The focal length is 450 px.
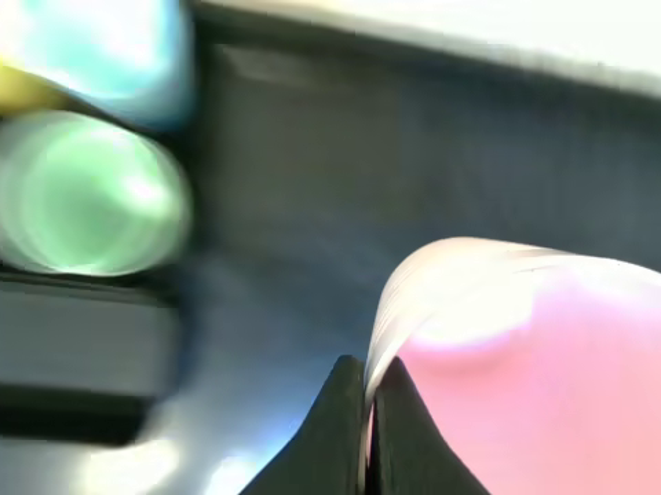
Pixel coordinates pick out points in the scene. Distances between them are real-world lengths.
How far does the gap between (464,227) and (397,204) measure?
56 millimetres

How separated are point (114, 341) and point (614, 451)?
0.277 metres

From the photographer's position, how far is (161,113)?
26.9cm

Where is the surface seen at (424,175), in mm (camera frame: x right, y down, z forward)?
(72, -55, 339)

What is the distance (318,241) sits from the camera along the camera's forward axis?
32.0 centimetres

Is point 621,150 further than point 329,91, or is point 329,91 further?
point 621,150

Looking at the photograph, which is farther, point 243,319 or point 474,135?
point 474,135

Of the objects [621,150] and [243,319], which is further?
[621,150]

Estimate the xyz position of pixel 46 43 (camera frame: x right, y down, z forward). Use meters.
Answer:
(-0.141, -0.102, 0.225)

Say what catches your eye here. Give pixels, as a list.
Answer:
- pale pink cup [576,371]

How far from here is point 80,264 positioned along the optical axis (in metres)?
0.232

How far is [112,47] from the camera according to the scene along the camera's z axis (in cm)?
23.5

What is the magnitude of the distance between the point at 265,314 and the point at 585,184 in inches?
11.02

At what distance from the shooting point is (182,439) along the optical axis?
0.291 metres

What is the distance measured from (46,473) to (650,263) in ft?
1.542

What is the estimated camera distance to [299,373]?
1.009ft

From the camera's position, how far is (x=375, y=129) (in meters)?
0.335

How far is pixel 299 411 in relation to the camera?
0.999 feet
